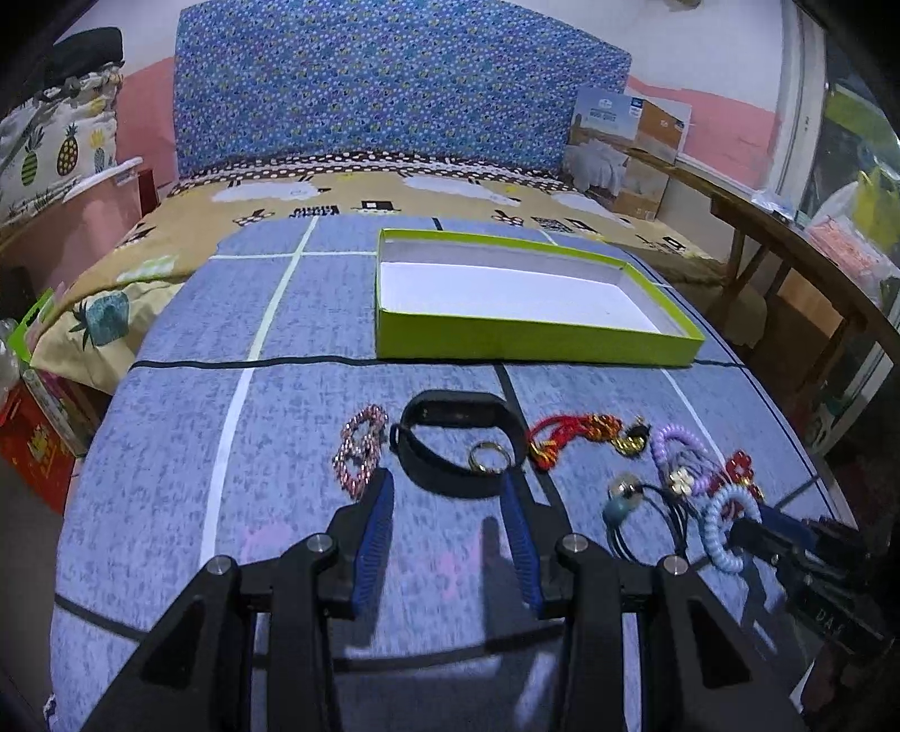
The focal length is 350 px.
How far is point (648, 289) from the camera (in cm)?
31.6
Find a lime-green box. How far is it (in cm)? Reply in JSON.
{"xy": [451, 295], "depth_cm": 27.7}
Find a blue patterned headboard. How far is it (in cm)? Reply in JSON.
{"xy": [408, 90], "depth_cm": 95.8}
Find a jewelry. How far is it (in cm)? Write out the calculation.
Pixel: (364, 451)
Endpoints: (340, 444), (379, 456)
Apparent size = √((379 - 340)² + (456 - 444)²) = 41 px
Physical size ≈ 2.0 cm
Depth = focal length × physical size / apparent size = 350 × 2.0 / 41 = 17.1 cm
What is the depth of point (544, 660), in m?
0.10
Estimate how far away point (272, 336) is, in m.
0.21
